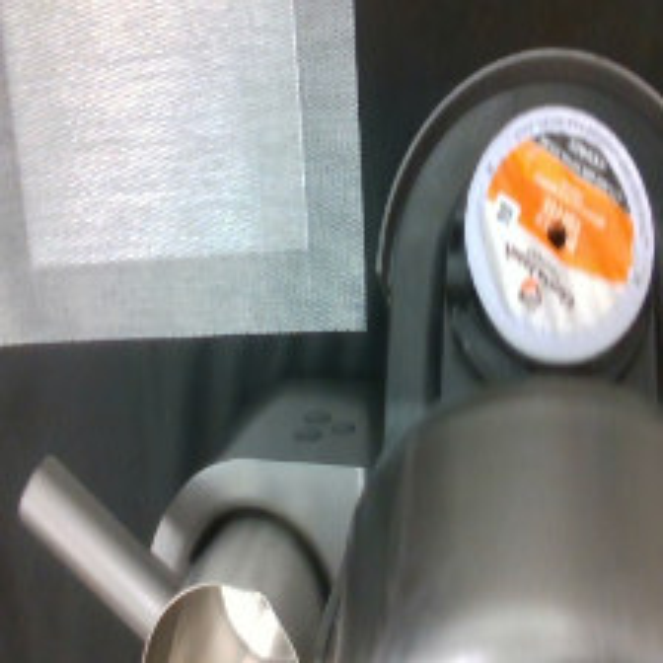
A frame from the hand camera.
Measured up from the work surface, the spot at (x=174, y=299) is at 0.0 cm.
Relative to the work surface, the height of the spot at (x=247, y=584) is 17.7 cm.
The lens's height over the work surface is 49.7 cm.
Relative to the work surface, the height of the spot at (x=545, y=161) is 27.9 cm.
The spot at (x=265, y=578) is 16.7 cm above the work surface.
